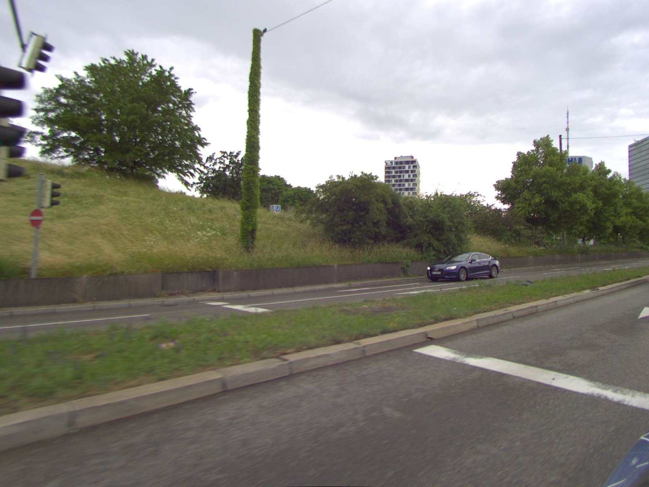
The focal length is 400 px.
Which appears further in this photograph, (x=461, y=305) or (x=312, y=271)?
(x=312, y=271)

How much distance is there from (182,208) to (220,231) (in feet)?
14.4

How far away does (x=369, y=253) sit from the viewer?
2158 centimetres

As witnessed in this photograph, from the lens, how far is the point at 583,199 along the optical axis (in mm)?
33164

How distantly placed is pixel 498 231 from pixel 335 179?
16.4 meters

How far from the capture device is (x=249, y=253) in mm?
18201

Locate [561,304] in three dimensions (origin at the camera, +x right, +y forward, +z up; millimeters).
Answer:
(5635, 9524, -1407)

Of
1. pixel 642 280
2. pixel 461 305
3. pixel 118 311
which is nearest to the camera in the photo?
pixel 461 305

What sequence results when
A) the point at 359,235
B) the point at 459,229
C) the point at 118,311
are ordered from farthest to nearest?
the point at 459,229 → the point at 359,235 → the point at 118,311

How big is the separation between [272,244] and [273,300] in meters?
6.86

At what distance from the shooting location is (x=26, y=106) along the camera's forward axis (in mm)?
3931

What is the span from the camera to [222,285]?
1537 cm

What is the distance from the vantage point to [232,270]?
1564 cm

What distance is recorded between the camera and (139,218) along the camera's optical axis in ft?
64.6

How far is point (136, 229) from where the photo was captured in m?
17.9

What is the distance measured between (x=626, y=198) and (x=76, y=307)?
190 ft

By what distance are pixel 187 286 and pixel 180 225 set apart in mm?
5479

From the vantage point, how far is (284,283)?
16.9 m

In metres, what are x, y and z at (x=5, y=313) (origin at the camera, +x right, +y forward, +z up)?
(-8.99, 11.49, -1.90)

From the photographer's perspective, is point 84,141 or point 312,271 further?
point 84,141

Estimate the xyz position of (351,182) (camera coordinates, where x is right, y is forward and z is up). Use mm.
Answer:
(1401, 21235, 3107)

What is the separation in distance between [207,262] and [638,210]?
5285cm

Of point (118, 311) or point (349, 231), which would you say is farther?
point (349, 231)
